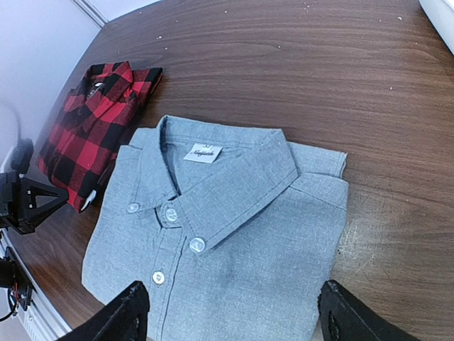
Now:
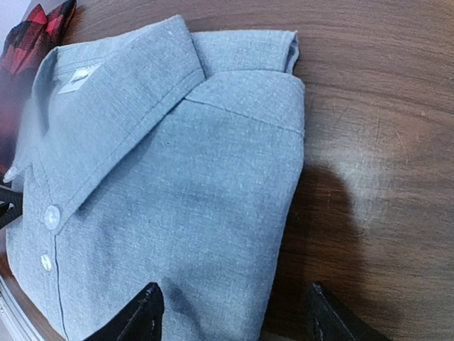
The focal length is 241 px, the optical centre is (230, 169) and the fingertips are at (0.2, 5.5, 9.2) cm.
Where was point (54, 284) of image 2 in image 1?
[164, 293]
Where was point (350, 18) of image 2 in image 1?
[375, 143]
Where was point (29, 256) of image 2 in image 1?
[129, 272]
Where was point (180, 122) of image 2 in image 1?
[287, 199]
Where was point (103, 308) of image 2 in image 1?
[219, 306]
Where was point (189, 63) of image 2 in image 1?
[290, 165]
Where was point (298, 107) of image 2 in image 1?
[345, 197]
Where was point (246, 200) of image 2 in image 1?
[318, 241]
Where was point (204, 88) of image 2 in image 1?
[300, 182]
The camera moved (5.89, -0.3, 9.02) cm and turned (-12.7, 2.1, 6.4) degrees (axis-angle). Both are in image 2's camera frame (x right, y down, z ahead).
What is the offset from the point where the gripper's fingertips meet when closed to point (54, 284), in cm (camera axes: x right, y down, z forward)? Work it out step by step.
Match in image 1: (164, 293)
Lens distortion: too large to triangulate
Depth ≈ 11.3 cm
Right of the camera ≈ -11.2 cm
Down from the camera ≈ 7.4 cm
From the fingertips = (right, down, depth) - fingertips = (-11.2, 7.4, 11.3) - (0.2, 5.5, 9.2) = (-11.4, 1.9, 2.1) cm
Is that point where the fingertips would close? no
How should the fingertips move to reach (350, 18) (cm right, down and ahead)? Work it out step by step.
Match in image 1: (375, 143)
Lens distortion: too large to triangulate
Depth ≈ 9.7 cm
Right of the camera ≈ 6.2 cm
Down from the camera ≈ -7.8 cm
From the fingertips = (right, down, depth) - fingertips = (6.2, -7.8, 9.7) - (0.2, 5.5, 9.2) = (6.0, -13.3, 0.5) cm
Is that point where the fingertips would close? no
